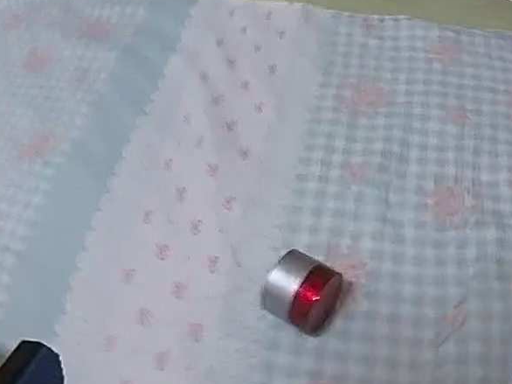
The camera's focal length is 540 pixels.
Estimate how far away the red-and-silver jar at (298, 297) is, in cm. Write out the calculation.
Real size ≈ 5.2 cm
Edge pixels: (284, 321), (320, 262)
Apparent size = √((320 − 284)² + (321 − 262)²) = 69 px
Distance from the camera = focal length × real size ÷ apparent size = 540 × 5.2 ÷ 69 = 40.7 cm
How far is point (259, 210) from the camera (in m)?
0.481
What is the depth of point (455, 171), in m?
0.497
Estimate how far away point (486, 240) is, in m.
0.448
